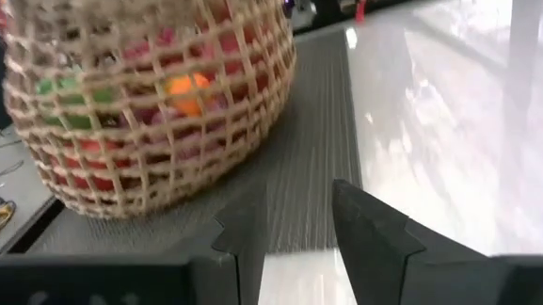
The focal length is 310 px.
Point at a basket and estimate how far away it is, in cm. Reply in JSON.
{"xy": [151, 51], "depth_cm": 23.0}
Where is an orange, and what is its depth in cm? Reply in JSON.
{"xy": [179, 84], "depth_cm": 24.2}
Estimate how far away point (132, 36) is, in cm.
22.4
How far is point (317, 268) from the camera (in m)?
0.21
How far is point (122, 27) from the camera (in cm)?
22.3
